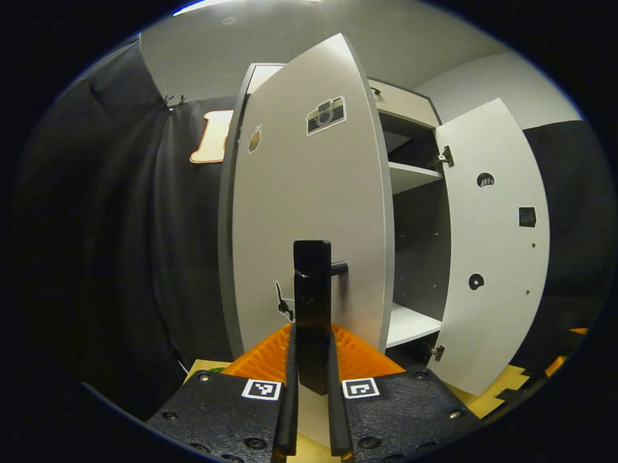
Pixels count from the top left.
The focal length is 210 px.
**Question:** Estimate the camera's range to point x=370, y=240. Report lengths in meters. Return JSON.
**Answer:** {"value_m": 0.129}

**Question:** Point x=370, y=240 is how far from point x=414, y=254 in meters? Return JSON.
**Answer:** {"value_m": 0.492}

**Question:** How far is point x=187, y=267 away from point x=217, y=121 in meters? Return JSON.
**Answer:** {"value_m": 0.596}

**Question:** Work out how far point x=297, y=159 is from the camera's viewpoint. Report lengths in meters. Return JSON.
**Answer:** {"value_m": 0.178}

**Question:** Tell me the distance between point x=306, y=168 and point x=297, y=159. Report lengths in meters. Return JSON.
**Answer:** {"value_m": 0.017}

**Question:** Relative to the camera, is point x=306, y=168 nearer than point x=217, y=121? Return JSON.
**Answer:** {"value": true}

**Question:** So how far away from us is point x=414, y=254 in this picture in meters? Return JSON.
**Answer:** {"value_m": 0.537}

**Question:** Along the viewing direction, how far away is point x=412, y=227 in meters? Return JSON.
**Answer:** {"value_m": 0.546}

